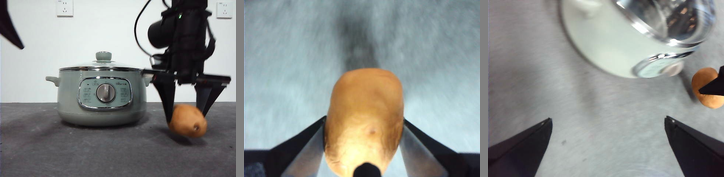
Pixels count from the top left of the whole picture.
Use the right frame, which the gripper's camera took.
Lining up the fingers on the pot at x=609, y=44 means moving them 0 cm right and 5 cm up.
The axial distance from the jaws to the pot at x=609, y=44 is 13 cm.
The side offset from the fingertips to the potato at x=702, y=78 works out to 20 cm right.
By my estimate, the potato at x=702, y=78 is 35 cm from the camera.
